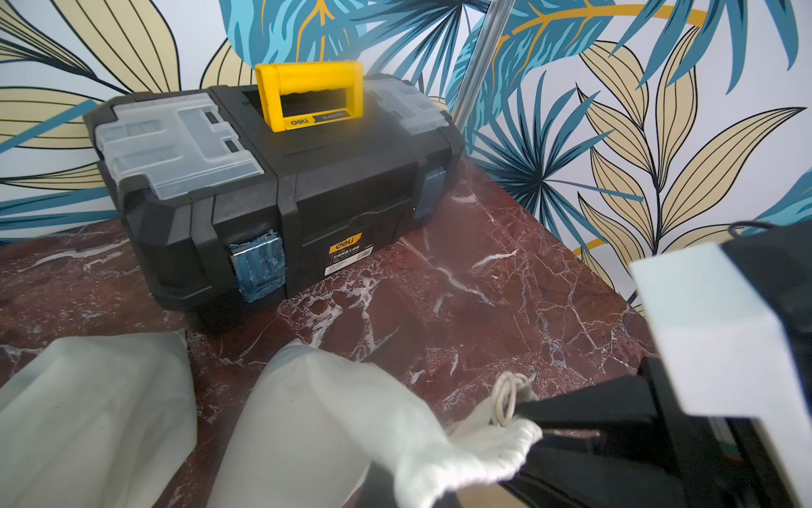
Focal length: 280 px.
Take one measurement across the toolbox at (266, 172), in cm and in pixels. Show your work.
Real size: about 39.0 cm
Edge pixels: (127, 231), (432, 102)
Apparent size = sqrt((432 - 127)^2 + (231 - 102)^2) = 331 px
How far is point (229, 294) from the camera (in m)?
0.280
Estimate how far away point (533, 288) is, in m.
0.532
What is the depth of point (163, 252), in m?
0.219
